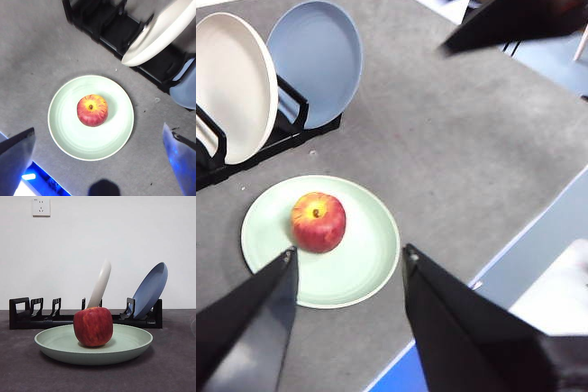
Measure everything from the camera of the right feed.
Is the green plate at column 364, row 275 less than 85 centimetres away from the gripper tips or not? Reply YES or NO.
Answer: YES
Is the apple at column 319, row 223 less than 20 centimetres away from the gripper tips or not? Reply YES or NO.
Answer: NO
